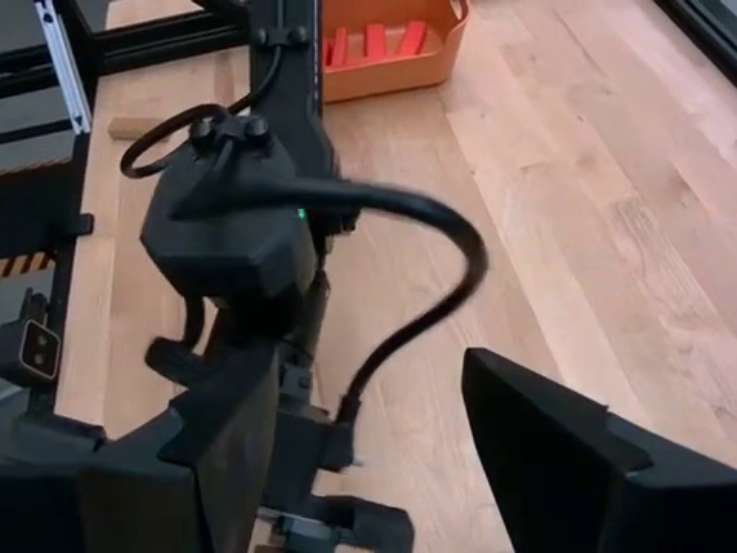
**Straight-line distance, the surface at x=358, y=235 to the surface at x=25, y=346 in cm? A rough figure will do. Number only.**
31

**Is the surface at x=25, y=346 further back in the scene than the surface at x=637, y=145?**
no

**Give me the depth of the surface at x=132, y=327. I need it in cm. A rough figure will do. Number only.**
44

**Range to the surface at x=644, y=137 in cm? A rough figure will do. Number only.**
53

